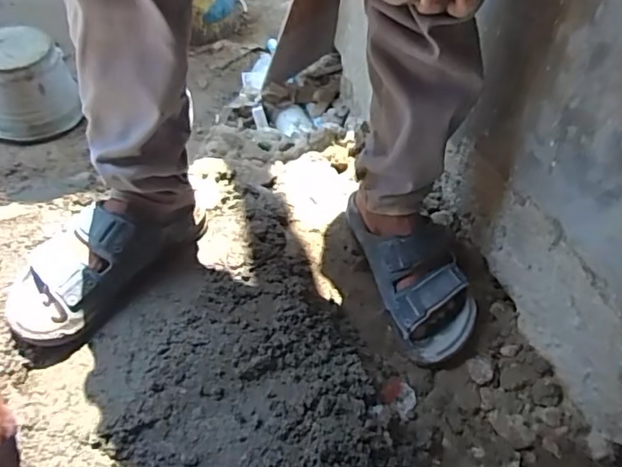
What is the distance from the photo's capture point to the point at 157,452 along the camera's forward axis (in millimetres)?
530

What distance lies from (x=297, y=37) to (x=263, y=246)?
60.6 cm

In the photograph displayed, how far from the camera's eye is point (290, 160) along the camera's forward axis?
0.949m

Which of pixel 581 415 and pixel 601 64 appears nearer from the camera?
pixel 601 64

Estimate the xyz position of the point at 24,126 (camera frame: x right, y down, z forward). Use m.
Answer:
(-0.595, -0.222, 1.128)

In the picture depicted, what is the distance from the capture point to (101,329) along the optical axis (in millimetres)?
614

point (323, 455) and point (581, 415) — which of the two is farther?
point (581, 415)

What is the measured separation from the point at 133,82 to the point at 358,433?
1.356 ft

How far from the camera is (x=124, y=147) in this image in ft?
1.898

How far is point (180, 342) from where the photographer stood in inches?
23.91

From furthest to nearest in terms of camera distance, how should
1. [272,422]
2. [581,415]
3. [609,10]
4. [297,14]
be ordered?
1. [297,14]
2. [581,415]
3. [272,422]
4. [609,10]

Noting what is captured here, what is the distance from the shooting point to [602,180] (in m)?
0.539

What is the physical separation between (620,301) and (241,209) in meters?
0.474

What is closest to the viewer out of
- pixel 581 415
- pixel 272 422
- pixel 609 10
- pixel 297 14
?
pixel 609 10

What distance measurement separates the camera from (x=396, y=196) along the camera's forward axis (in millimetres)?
683

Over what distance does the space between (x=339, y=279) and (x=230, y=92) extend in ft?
2.524

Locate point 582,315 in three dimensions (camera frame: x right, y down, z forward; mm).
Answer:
(294, 89, 604)

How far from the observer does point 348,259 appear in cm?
78.3

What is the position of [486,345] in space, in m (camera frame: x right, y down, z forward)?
(0.217, 0.139, 0.687)

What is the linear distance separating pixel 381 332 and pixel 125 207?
0.353 m

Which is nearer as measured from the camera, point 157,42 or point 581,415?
point 157,42

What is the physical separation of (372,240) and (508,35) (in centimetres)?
29.2

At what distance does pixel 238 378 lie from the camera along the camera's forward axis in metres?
0.591
